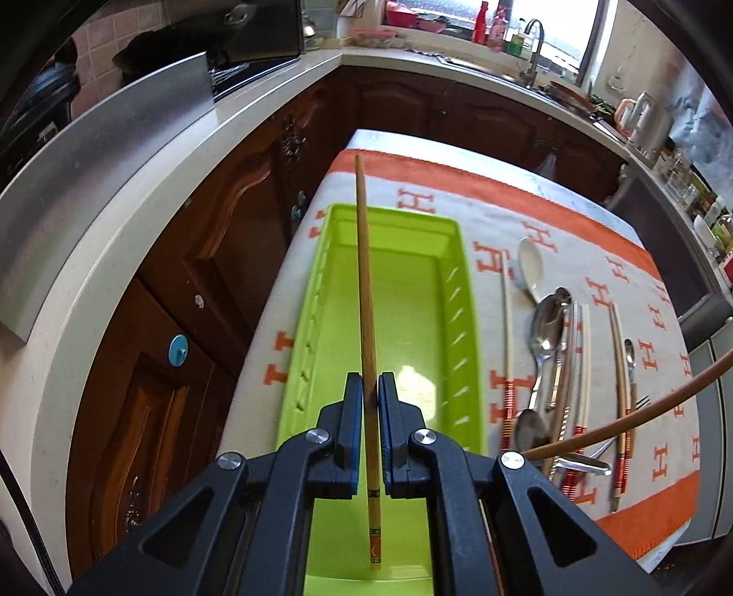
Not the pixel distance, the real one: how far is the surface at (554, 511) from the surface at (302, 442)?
In the real scene, the surface at (554, 511) and the surface at (302, 442) are separated by 7.3 centimetres, point to point.
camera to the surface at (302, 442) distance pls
The surface at (302, 442) lies at roughly 7.6 centimetres from the camera.
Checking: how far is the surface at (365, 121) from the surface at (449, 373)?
The distance of the surface at (365, 121) from the surface at (449, 373) is about 87.7 centimetres.
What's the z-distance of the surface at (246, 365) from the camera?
In this image, the depth of the surface at (246, 365) is roughly 20.3 centimetres.
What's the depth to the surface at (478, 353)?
Relative to the camera, the surface at (478, 353) sits at a depth of 17.1 centimetres.
